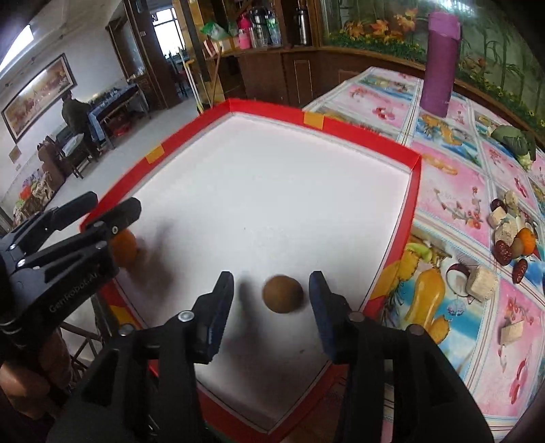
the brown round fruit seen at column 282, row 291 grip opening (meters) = 0.024
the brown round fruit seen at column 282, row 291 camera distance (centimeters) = 11.2
